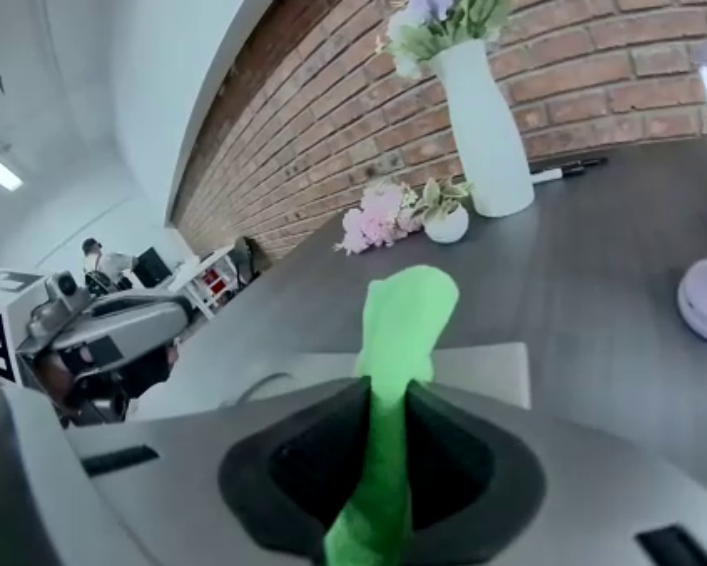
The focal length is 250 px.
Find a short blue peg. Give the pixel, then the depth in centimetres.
I don't see a short blue peg.
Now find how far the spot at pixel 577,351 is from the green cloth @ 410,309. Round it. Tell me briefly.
~13 cm
